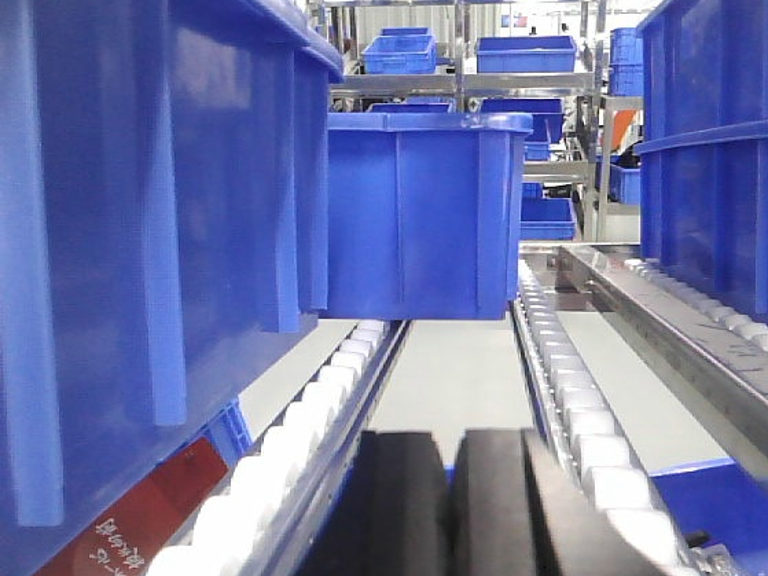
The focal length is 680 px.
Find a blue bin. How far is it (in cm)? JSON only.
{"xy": [426, 186], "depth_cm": 56.3}
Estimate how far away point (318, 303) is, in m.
0.496
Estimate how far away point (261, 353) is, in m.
0.375
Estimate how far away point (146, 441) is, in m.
0.260
